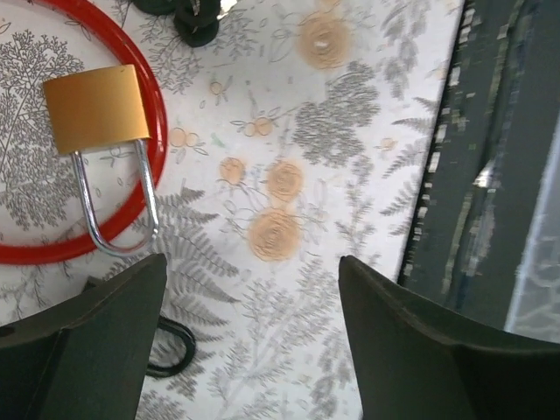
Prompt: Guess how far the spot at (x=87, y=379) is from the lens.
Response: From the viewpoint of this photo, the spot at (x=87, y=379) is 7.9 centimetres away.

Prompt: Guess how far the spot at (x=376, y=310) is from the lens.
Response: From the viewpoint of this photo, the spot at (x=376, y=310) is 10.4 centimetres away.

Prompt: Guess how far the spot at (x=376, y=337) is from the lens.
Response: From the viewpoint of this photo, the spot at (x=376, y=337) is 10.4 centimetres away.

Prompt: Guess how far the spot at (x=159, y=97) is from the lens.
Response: From the viewpoint of this photo, the spot at (x=159, y=97) is 23.8 centimetres away.

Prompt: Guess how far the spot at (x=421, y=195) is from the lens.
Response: From the viewpoint of this photo, the spot at (x=421, y=195) is 31.8 centimetres away.

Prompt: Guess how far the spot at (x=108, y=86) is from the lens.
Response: From the viewpoint of this photo, the spot at (x=108, y=86) is 21.6 centimetres away.

